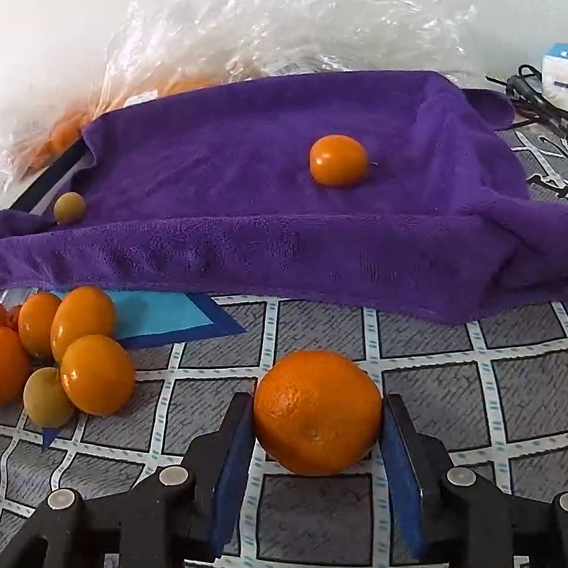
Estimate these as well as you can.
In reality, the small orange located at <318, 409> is 35 millimeters wide.
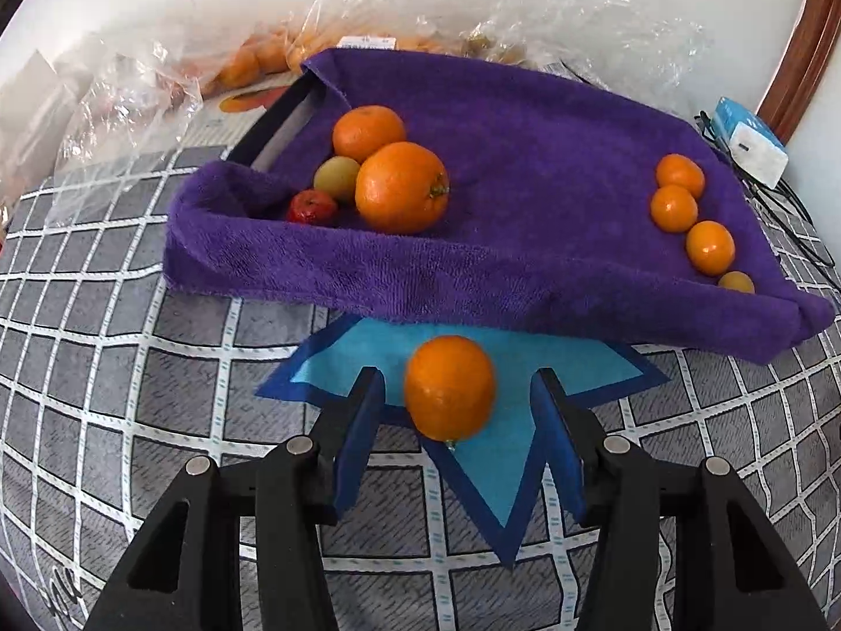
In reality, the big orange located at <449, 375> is 30 millimeters wide.
